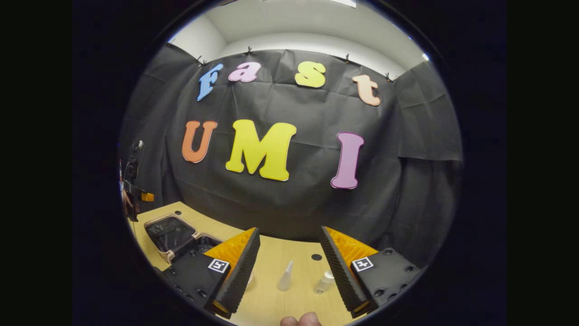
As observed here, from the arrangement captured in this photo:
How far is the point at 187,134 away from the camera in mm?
830

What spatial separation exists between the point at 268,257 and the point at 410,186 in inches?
36.02

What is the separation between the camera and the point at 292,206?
784 millimetres

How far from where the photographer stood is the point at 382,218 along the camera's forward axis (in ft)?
2.510

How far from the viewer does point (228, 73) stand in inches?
29.58

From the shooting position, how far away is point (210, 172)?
829 mm

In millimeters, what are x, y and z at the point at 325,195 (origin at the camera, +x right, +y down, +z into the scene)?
(204, 111, 766)

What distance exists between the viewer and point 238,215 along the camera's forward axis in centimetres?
84.0

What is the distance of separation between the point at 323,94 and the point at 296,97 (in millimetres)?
154

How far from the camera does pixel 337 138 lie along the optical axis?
73.5 cm

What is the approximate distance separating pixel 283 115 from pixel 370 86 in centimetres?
64.4

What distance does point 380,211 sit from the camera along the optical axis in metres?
0.743

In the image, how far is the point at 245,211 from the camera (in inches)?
32.65

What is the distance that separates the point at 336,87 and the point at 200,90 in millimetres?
966

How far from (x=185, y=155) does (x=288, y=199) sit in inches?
30.91

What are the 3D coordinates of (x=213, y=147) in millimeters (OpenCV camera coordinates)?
(-455, -203, 821)

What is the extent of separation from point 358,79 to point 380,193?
83.5 cm

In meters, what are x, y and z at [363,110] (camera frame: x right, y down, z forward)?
(0.444, -0.436, 0.705)
